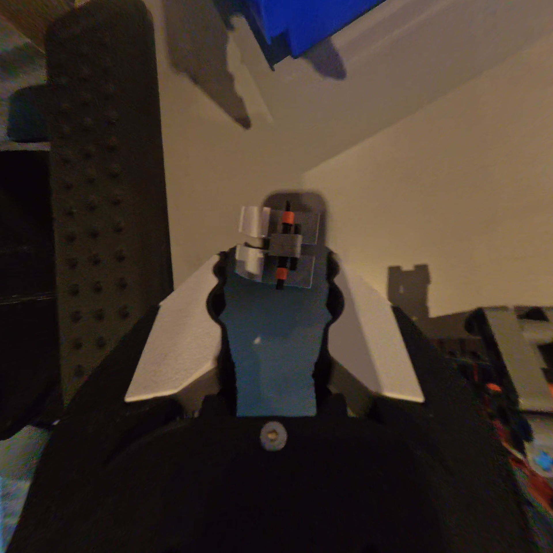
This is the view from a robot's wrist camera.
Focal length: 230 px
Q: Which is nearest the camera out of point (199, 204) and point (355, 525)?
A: Point (355, 525).
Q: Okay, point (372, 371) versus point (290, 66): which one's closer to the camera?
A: Point (372, 371).
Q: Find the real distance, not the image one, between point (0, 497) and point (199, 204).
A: 78.2 inches.
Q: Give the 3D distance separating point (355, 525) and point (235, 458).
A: 0.9 inches.
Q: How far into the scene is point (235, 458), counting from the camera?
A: 1.8 inches.
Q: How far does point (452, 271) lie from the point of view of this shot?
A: 6.0 inches.
